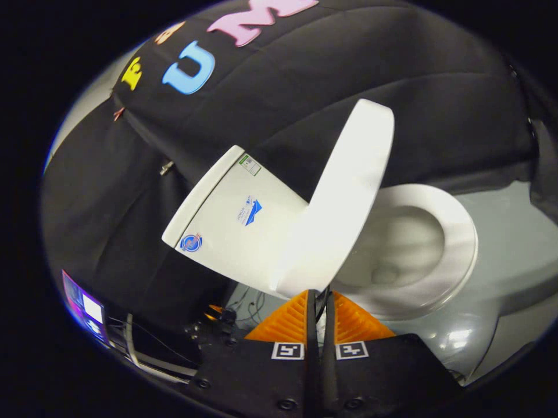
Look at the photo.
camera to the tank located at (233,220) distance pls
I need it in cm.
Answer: 46.7
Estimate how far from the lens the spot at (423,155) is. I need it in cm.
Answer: 50.7
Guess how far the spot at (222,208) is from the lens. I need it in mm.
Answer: 454
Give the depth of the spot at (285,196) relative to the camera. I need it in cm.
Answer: 56.4
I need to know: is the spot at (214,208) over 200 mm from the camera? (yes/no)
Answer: yes
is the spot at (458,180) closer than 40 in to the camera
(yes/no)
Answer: yes
